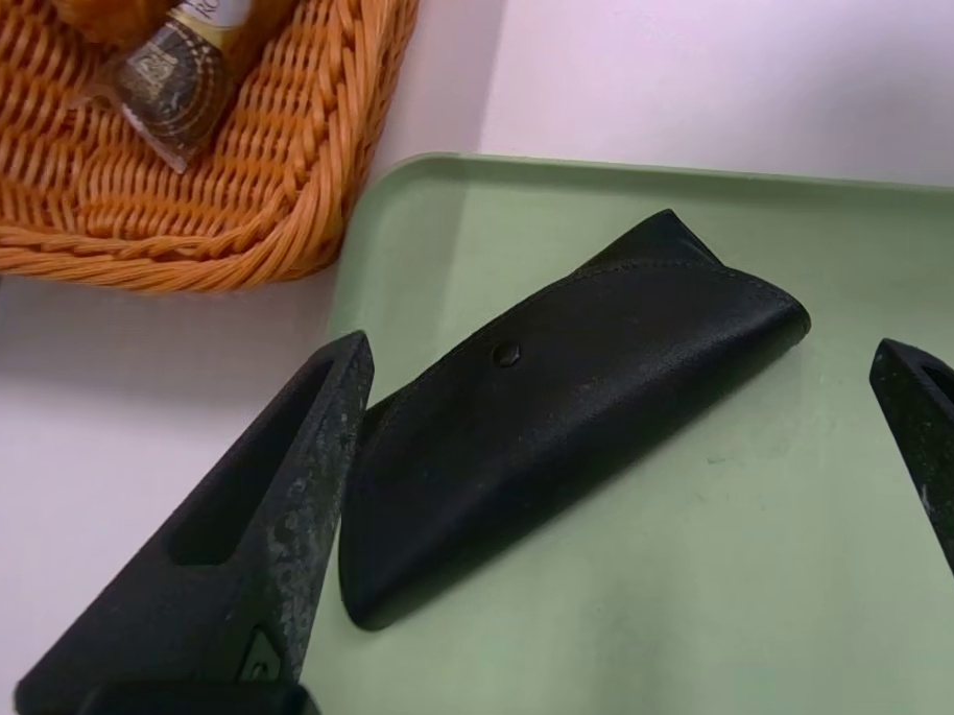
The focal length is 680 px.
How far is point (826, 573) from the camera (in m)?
0.23
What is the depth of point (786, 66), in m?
0.28
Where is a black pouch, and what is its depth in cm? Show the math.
Position in the image: (600, 363)
Opposite edges: (483, 326), (593, 485)
Span in pixels = √((593 - 483)² + (485 - 326)²) = 193 px
True span ≈ 6.6 cm
Distance from the camera = focal length · true span / span in pixels = 680 · 6.6 / 193 = 23.3 cm
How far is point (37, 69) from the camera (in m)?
0.28
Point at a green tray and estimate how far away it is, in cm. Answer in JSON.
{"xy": [730, 601], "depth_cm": 23.1}
